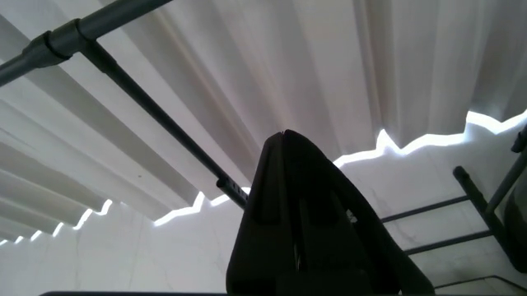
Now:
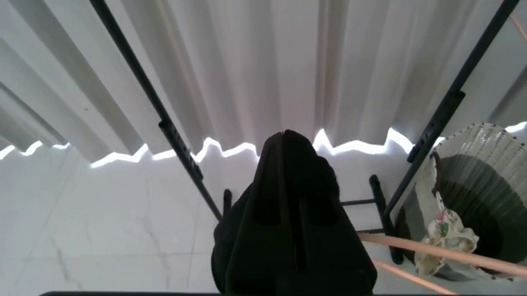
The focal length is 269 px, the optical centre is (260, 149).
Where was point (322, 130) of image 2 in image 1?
[383, 131]
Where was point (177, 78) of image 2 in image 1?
[217, 123]
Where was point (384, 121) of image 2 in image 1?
[459, 105]
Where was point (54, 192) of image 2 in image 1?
[130, 257]
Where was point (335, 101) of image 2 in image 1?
[392, 99]
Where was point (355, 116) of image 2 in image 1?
[419, 108]
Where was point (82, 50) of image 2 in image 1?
[123, 123]
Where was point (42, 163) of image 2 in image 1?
[114, 230]
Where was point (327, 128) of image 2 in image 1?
[388, 128]
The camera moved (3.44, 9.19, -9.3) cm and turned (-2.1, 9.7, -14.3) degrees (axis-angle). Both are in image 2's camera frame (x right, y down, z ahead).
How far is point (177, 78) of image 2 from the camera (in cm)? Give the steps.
Same point in image 1: (217, 123)
Lens distortion: small
Corrected for the turn = (217, 123) rotated by (2.1, -9.7, 14.3) degrees = (178, 96)
Parallax in y = 96 − 78 = 18 px
Pixels from centre = 96 − 149 = -53 px
Depth = (focal length × move down − pixels from centre × move ahead) ÷ parallax = (269 × 9.19 − (-53) × (-9.3)) ÷ 18 = (2472.11 − 492.9) ÷ 18 = 1979.21 ÷ 18 = 110.0 cm
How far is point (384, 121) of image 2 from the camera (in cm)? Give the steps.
Same point in image 1: (459, 105)
Lens distortion: small
Corrected for the turn = (459, 105) rotated by (2.1, -9.7, 14.3) degrees = (402, 140)
Parallax in y = 140 − 121 = 19 px
Pixels from centre = 140 − 149 = -9 px
Depth = (focal length × move down − pixels from centre × move ahead) ÷ parallax = (269 × 9.19 − (-9) × (-9.3)) ÷ 19 = (2472.11 − 83.7) ÷ 19 = 2388.41 ÷ 19 = 125.7 cm
